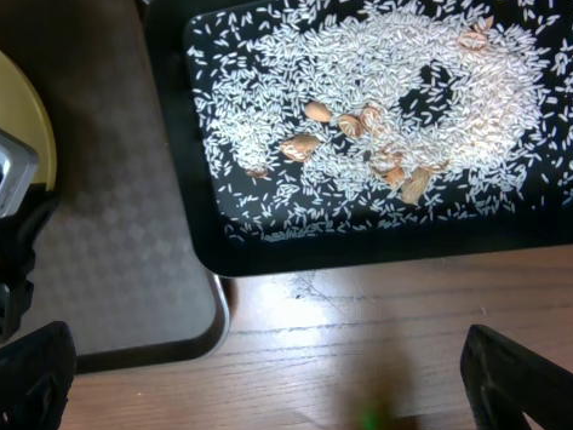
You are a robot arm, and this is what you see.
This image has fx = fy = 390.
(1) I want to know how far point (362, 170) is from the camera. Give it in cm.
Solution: About 27.7 cm from the camera.
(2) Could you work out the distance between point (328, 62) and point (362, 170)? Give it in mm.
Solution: 76 mm or so.
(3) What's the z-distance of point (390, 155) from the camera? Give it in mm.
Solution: Around 270 mm.
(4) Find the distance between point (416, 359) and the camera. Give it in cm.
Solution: I'd say 32.0 cm.
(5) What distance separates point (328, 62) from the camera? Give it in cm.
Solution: Roughly 25.9 cm.
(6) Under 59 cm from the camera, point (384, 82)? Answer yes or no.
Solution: yes
